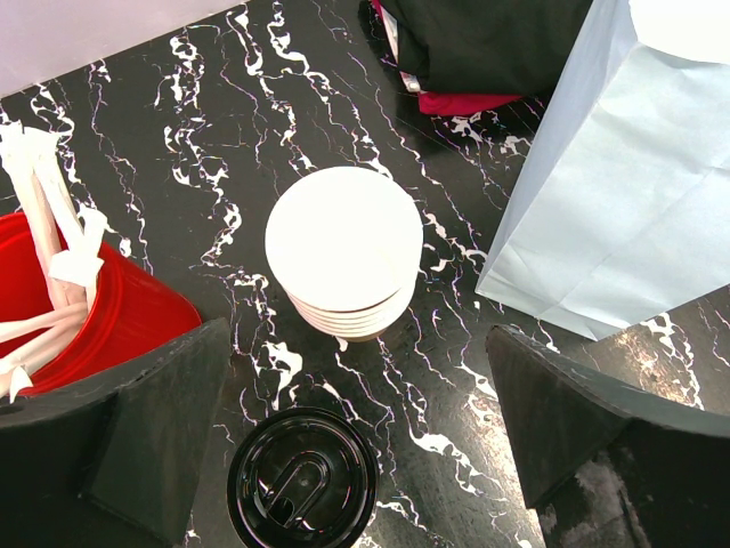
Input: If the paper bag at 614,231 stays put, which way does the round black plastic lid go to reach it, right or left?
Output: right
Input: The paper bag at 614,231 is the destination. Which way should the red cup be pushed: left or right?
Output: right
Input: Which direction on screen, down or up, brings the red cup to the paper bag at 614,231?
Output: up
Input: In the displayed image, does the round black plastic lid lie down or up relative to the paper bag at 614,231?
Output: down
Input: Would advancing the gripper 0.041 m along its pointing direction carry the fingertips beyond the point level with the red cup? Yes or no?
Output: no
